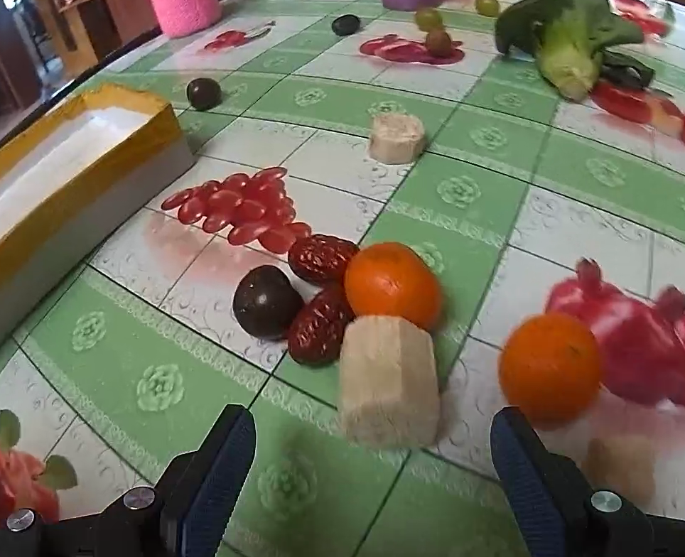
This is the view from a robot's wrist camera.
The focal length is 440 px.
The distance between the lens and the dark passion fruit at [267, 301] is 15.5 cm.
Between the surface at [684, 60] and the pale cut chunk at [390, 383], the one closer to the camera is the pale cut chunk at [390, 383].
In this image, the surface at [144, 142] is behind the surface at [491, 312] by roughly 5.2 cm.
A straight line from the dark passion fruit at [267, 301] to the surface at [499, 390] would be 8.8 cm long.
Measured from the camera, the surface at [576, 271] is 16.5 cm away.
